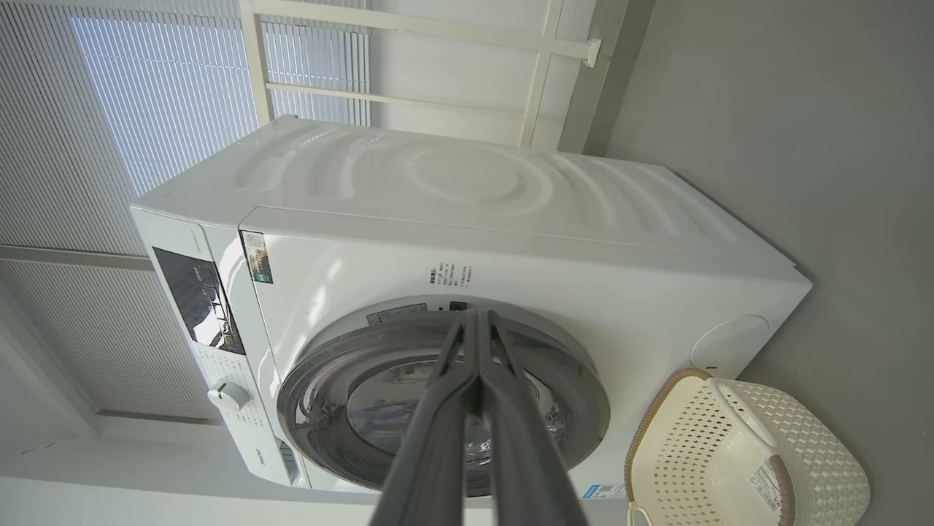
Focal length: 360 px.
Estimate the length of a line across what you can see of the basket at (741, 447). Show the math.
Actual size ≈ 26.8 cm
Endpoints: (630, 447), (844, 447)
Size in pixels = 844 - 630 = 214 px
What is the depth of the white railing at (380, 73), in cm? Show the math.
Actual size ≈ 82.0 cm
Endpoints: (249, 73), (546, 73)
Size in pixels = 546 - 249 = 297 px
Distance = focal length · actual size / size in pixels = 360 · 82.0 / 297 = 99.4 cm
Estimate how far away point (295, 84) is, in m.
1.041
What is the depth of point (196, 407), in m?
1.762
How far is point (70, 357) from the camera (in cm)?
156.3
